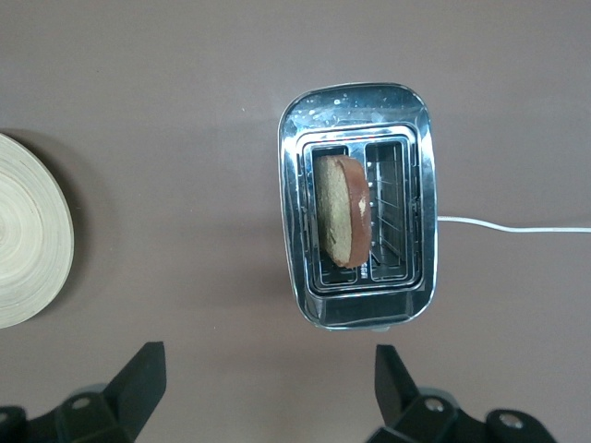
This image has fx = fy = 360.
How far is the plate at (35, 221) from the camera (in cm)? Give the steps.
True span ≈ 23.2 cm
Opposite edges: (36, 158), (36, 313)
Span in the image = 313 - 158 = 155 px
Distance = focal length × true span / span in the image = 360 × 23.2 / 155 = 53.9 cm
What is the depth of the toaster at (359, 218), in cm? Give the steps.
True span ≈ 24.8 cm
Opposite edges: (351, 84), (366, 328)
Span in the image = √((366 - 351)² + (328 - 84)²) = 244 px
Distance = focal length × true span / span in the image = 360 × 24.8 / 244 = 36.6 cm
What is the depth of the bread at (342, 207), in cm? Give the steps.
True span ≈ 10.3 cm
Opposite edges: (339, 155), (347, 266)
Span in the image = √((347 - 339)² + (266 - 155)²) = 111 px
Distance = focal length × true span / span in the image = 360 × 10.3 / 111 = 33.4 cm
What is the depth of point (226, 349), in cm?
57.6
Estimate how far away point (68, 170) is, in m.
0.532
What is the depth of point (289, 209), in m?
0.360
